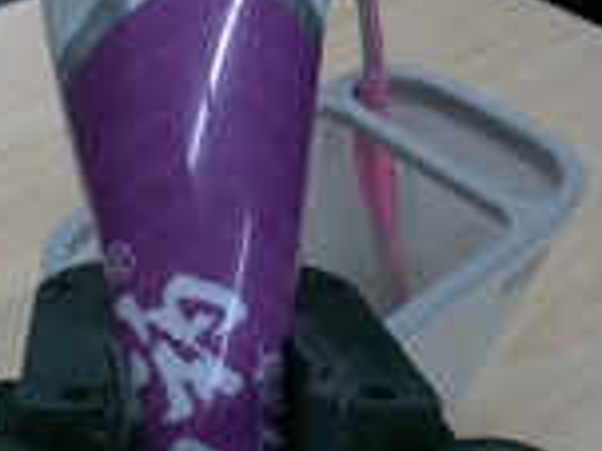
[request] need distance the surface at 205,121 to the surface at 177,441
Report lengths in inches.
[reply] 1.2 inches
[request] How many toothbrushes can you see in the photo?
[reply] There is one toothbrush.
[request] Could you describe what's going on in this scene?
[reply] A dark gripper is holding a shiny purple tube with white characters on it. Behind it, a pale holder with a grey rim stands on a light wood-look surface, with a pink toothbrush inside.
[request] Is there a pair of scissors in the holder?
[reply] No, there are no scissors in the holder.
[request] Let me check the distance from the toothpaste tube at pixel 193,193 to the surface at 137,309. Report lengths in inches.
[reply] 0.5 inches
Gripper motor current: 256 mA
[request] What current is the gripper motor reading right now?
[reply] The gripper motor current reads 256 mA.
